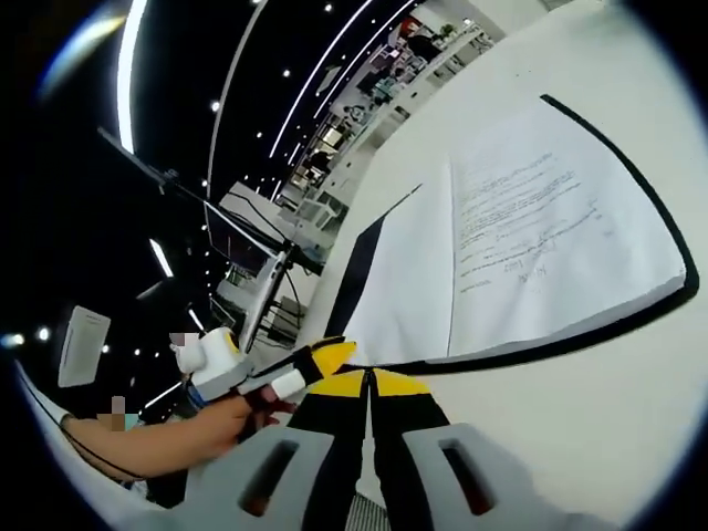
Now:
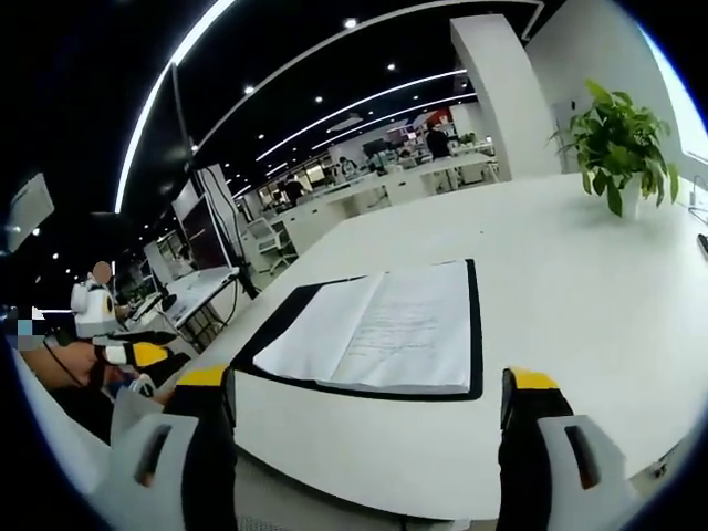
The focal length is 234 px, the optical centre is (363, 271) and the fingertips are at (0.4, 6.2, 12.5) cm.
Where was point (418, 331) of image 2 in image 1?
[553, 202]
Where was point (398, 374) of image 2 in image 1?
[567, 291]
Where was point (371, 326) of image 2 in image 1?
[474, 232]
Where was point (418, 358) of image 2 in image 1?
[586, 245]
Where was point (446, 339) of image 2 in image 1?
[608, 192]
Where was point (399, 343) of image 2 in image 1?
[536, 236]
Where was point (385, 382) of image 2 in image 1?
[549, 321]
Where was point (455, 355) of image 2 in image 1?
[639, 214]
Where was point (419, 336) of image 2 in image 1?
[560, 210]
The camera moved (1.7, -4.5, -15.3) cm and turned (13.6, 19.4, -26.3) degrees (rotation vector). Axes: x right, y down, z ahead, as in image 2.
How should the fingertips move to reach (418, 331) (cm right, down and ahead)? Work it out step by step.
In image 1: (553, 202)
Lens distortion: too large to triangulate
Estimated depth: about 32.6 cm
Right of the camera: about 8.0 cm
Down from the camera: about 8.7 cm
From the fingertips = (right, down, depth) - fingertips = (8.0, 8.7, 32.6) - (0.4, 6.2, 12.5) = (7.6, 2.5, 20.1) cm
Between the fingers? no
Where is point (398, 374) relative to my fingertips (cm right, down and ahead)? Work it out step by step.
In image 1: (567, 291)
Lens distortion: too large to triangulate
Estimated depth: about 26.7 cm
Right of the camera: about 4.3 cm
Down from the camera: about 12.8 cm
From the fingertips = (right, down, depth) - fingertips = (4.3, 12.8, 26.7) - (0.4, 6.2, 12.5) = (3.9, 6.6, 14.2) cm
Between the fingers? no
